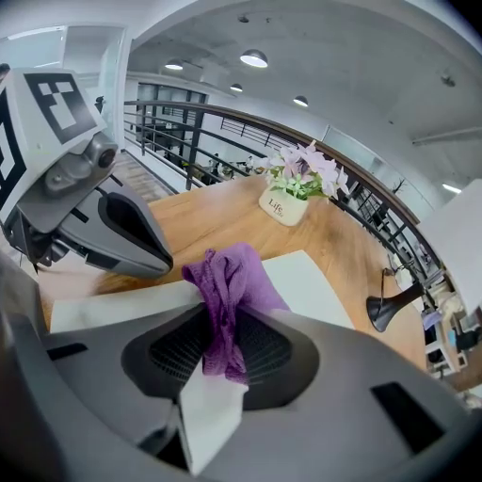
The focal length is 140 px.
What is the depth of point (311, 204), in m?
0.519
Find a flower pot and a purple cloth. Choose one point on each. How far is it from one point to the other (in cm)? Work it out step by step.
Flower pot: at (280, 204), depth ≈ 33.7 cm
Purple cloth: at (232, 279), depth ≈ 11.1 cm
Offset in the image plane ≈ 17.9 cm
Depth offset = 33.7 − 11.1 = 22.6 cm
Total distance = √(offset in the image plane² + depth offset²) = √(17.9² + 22.6²) = 28.8 cm
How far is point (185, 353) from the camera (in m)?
0.078
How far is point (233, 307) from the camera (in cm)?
10.4
